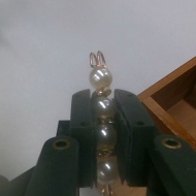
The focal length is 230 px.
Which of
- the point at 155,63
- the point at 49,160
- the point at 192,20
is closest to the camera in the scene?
the point at 49,160

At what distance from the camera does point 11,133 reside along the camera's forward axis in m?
0.223

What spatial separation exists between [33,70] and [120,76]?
10.6 cm

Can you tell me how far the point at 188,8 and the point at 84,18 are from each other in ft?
0.455

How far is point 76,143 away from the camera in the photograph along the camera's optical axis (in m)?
0.071

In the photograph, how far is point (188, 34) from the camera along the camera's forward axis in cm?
27.2

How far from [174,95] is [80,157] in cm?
14.5

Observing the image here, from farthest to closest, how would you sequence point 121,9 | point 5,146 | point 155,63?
point 121,9
point 155,63
point 5,146

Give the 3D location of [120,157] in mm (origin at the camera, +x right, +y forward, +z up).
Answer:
(8, 86, -22)

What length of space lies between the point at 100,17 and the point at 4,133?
0.200 meters

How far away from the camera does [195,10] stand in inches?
11.61

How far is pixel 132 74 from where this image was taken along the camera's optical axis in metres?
0.248

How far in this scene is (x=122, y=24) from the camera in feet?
0.977

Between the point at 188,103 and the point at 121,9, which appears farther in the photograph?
the point at 121,9

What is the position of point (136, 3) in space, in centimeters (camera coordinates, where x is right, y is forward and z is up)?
(5.4, 32.0, 13.4)

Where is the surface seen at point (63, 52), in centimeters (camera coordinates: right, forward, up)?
(-4.4, 28.2, 5.8)

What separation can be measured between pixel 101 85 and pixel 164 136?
30mm

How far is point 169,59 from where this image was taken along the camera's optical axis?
25.4 cm

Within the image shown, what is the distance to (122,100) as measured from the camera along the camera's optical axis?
0.305 ft

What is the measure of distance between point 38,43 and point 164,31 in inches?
6.40

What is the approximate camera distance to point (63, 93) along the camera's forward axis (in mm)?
244

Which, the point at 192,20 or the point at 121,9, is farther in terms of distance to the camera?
the point at 121,9
